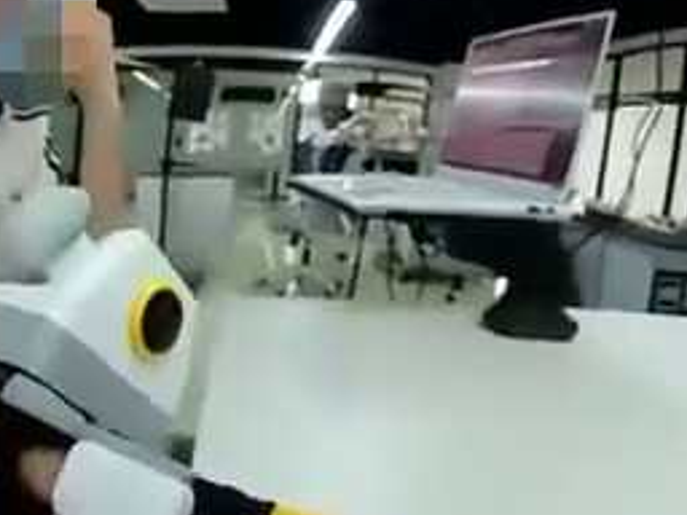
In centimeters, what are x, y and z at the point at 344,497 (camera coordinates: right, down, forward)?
(-0.1, 11.7, 26.3)

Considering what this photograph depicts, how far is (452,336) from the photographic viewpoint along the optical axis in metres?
0.548

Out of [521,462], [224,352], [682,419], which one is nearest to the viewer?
[521,462]

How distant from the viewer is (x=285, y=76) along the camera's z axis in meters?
5.439

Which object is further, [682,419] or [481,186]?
[481,186]

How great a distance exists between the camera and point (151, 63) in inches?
209.22

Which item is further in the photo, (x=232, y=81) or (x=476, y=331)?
(x=232, y=81)

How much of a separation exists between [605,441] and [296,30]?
5.566m

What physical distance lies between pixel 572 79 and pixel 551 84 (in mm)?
43

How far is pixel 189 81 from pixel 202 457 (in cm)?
334.2

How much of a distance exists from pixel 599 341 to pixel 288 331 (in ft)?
1.089

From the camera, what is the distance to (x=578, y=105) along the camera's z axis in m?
0.590

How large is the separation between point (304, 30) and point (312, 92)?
64.4 centimetres

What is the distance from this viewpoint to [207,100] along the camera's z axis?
11.343ft

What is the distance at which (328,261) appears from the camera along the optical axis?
403.2cm

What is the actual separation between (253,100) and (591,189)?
10.717ft

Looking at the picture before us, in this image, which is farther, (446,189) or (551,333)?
(446,189)

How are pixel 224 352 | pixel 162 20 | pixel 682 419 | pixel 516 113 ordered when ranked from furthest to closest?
pixel 162 20 → pixel 516 113 → pixel 224 352 → pixel 682 419

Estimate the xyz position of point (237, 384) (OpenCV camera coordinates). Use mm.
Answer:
(-76, 88, 394)

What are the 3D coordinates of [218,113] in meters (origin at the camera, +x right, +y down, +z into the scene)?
(-1.221, -1.407, 5.344)

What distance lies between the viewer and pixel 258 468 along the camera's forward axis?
0.287 meters

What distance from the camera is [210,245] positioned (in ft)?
11.890

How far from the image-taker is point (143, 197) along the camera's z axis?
363.6cm
